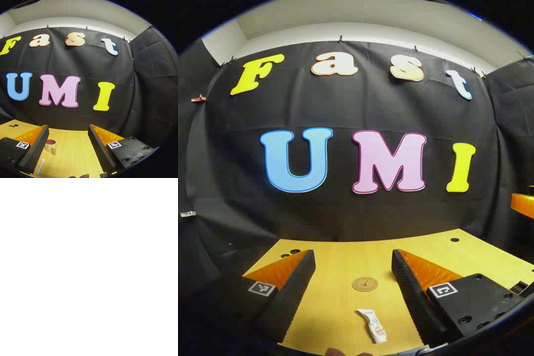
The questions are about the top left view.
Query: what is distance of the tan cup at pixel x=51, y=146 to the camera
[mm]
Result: Approximately 290 millimeters
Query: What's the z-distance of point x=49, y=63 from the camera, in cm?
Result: Approximately 61.4 centimeters
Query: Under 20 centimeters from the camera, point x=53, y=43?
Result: Nope
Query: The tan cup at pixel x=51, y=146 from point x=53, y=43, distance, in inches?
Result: Approximately 37.6 inches
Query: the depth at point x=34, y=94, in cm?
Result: Approximately 58.4 centimeters
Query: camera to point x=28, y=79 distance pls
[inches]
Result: Approximately 21.7 inches
